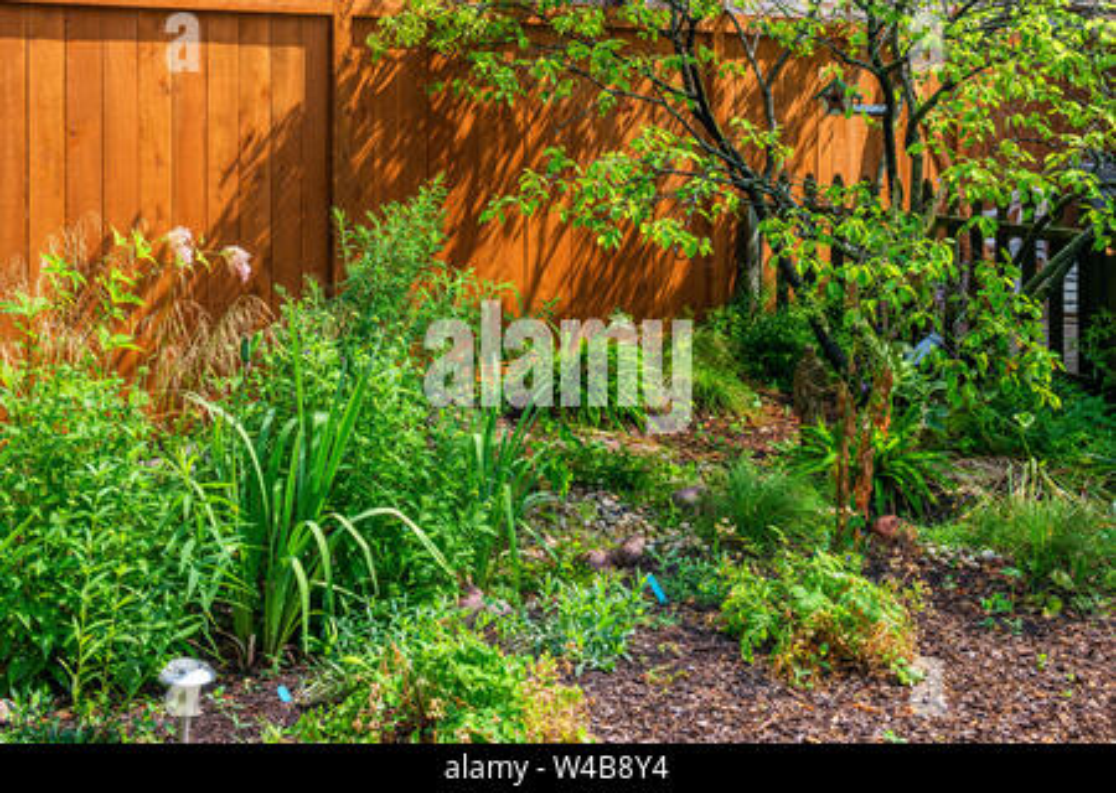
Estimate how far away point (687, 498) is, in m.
4.719
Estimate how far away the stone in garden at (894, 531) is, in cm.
451.2
